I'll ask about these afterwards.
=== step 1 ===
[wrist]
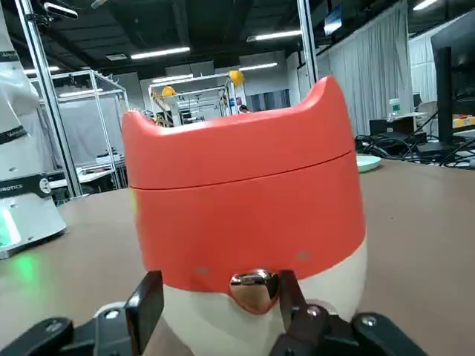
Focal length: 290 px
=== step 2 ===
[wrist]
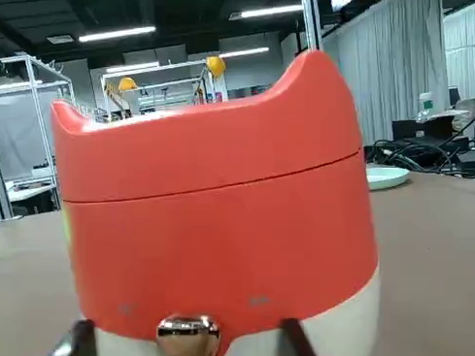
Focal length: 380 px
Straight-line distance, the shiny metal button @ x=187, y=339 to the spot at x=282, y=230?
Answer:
~58 millimeters
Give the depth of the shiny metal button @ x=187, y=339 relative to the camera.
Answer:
~146 millimeters
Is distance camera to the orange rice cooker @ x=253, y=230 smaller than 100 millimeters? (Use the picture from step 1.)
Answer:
No
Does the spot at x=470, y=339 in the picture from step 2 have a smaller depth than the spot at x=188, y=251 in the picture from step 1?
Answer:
No
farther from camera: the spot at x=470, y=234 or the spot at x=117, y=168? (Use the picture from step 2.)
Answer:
The spot at x=470, y=234
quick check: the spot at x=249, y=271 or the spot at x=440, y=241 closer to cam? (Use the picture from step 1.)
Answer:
The spot at x=249, y=271
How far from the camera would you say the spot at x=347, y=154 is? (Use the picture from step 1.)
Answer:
~170 millimeters
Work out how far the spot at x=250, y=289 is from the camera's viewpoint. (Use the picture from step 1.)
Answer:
~155 millimeters
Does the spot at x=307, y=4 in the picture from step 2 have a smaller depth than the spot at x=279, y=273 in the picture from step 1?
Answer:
No
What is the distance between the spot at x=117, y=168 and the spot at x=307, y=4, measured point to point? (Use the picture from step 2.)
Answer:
~1327 millimeters
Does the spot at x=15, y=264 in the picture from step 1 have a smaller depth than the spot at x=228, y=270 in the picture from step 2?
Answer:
No
